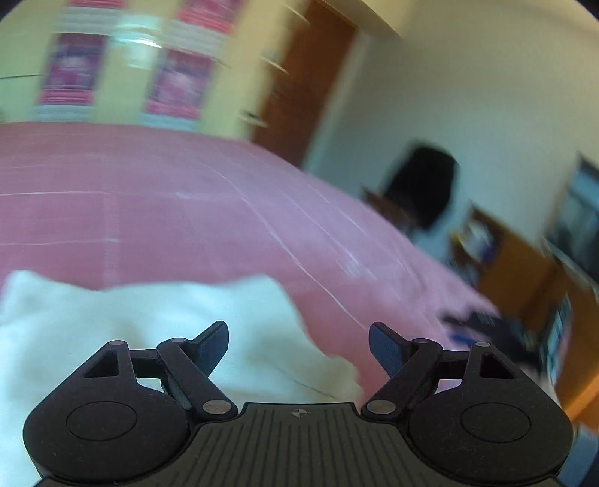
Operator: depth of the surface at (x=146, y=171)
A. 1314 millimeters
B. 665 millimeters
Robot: B
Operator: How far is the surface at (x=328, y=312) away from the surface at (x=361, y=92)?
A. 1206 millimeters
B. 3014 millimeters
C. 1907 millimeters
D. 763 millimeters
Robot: B
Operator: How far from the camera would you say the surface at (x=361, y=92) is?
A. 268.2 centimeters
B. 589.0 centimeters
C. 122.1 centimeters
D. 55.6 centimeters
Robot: A
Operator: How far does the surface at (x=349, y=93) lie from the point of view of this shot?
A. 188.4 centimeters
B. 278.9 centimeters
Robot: B
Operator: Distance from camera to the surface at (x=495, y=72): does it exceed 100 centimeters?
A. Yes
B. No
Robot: A
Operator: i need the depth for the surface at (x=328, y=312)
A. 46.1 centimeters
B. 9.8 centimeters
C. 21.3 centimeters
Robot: A
